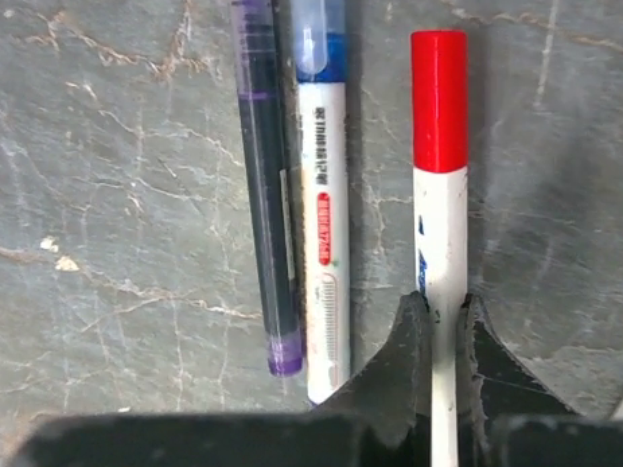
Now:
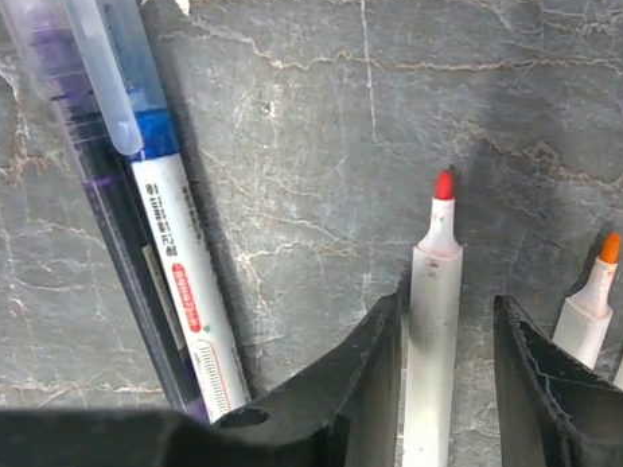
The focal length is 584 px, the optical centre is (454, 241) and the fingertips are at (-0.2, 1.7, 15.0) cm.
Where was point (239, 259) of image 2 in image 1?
[368, 201]
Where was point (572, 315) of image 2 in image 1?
out of view
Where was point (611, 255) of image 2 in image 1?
out of view
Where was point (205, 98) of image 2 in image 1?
[377, 33]
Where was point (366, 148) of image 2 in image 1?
[526, 115]
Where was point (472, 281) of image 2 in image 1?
[596, 268]
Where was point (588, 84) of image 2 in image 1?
out of view
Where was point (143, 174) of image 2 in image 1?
[311, 96]
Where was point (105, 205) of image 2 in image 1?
[256, 120]
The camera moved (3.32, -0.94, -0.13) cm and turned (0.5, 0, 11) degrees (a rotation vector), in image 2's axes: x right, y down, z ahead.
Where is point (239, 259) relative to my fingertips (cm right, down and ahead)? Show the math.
Same point in image 1: (368, 201)
Lens distortion: small
With the camera's turn undone = (368, 201) rotated by (-0.5, 0, -11) degrees = (362, 223)
Parallax in x = 362 − 239 = 123 px
Pixels from centre = 362 − 454 = -92 px
Depth = (focal length × move right − pixels from centre × move ahead) ÷ parallax = (584 × 3.32 − (-92) × (-0.13)) ÷ 123 = (1938.88 − 11.96) ÷ 123 = 1926.92 ÷ 123 = 15.7 cm
Right of the camera = (x − centre x) × depth ÷ focal length = (239 − 454) × 15.7 ÷ 584 = -5.8 cm
Down from the camera = (y − centre y) × depth ÷ focal length = (259 − 241) × 15.7 ÷ 584 = 0.5 cm
From the fingertips = (right, down, depth) − fingertips = (-5.8, 0.5, 15.7) − (-0.2, 1.7, 15.0) = (-5.6, -1.2, 0.7) cm
Is that point where the fingertips would close? no
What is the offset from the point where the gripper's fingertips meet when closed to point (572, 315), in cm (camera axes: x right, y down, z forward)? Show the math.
Same point in image 1: out of view, so can't triangulate
Estimated depth ≈ 15.1 cm
Right of the camera = (x − centre x) × depth ÷ focal length = (572 − 454) × 15.1 ÷ 584 = 3.1 cm
Down from the camera = (y − centre y) × depth ÷ focal length = (315 − 241) × 15.1 ÷ 584 = 1.9 cm
From the fingertips = (right, down, depth) − fingertips = (3.1, 1.9, 15.1) − (-0.2, 1.7, 15.0) = (3.3, 0.2, 0.1) cm
Is that point where the fingertips would close? maybe
